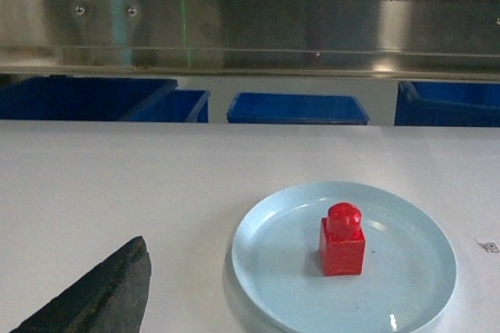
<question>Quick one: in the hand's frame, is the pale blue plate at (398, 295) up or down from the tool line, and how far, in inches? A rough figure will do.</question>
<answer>8 down</answer>
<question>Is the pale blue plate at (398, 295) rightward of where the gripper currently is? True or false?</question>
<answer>true</answer>
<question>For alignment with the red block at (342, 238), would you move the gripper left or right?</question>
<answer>right</answer>
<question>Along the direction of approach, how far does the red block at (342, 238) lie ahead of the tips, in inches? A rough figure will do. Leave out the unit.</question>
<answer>7</answer>
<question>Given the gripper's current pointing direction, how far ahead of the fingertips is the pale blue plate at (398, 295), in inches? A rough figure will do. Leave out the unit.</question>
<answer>7</answer>
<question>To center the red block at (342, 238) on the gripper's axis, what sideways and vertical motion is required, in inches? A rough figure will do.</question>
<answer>1 right, then 6 down</answer>
